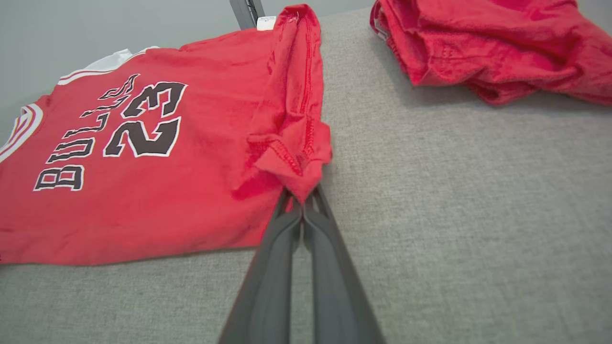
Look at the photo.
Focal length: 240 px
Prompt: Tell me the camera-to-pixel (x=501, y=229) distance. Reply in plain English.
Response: From the viewpoint of this photo, pixel (x=501, y=229) is 11.4 centimetres away.

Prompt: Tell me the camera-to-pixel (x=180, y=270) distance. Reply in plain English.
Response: From the viewpoint of this photo, pixel (x=180, y=270) is 13.3 centimetres away.

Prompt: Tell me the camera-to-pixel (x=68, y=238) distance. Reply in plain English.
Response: From the viewpoint of this photo, pixel (x=68, y=238) is 15.8 centimetres away.

